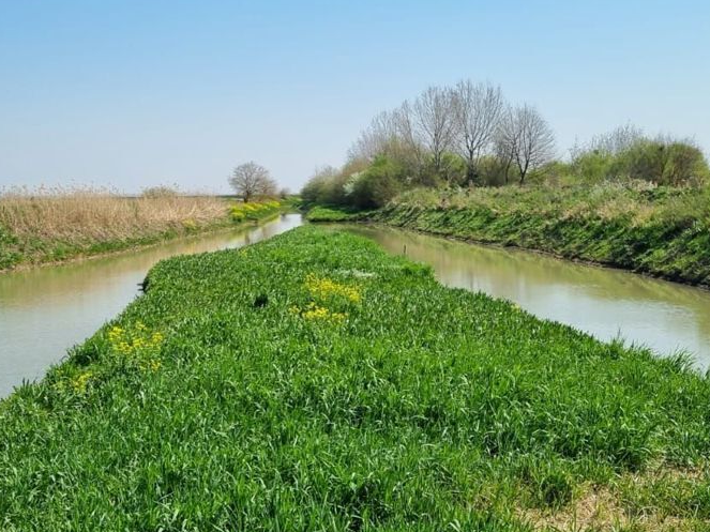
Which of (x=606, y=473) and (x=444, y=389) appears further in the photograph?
(x=444, y=389)

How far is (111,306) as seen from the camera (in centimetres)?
1740

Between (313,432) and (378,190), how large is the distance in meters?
67.4

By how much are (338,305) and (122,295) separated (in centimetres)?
972

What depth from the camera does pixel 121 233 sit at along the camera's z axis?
36271mm

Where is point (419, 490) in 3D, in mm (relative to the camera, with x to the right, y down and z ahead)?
(416, 1516, 4886)

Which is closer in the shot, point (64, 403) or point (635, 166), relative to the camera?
point (64, 403)

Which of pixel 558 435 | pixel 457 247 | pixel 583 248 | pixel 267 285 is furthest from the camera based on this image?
pixel 457 247

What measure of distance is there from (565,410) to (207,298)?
7943 millimetres

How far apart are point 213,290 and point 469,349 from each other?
673cm

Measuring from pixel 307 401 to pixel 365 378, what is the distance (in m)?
0.86

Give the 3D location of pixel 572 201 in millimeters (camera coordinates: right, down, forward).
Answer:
(11039, -3302, 38193)

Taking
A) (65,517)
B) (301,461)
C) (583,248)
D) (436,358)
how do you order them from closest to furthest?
(65,517)
(301,461)
(436,358)
(583,248)

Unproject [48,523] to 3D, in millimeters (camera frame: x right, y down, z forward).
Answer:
(-1848, 1557, 4137)

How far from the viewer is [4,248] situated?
26763mm

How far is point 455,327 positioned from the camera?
34.6ft

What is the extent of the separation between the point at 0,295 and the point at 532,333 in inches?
594

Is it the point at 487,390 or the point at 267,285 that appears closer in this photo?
the point at 487,390

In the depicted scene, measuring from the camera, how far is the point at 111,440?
557 centimetres

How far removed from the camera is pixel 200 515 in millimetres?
4288

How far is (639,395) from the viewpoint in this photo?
7569 millimetres

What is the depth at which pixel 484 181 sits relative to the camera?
67.7 m

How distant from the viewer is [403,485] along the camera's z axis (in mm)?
4930
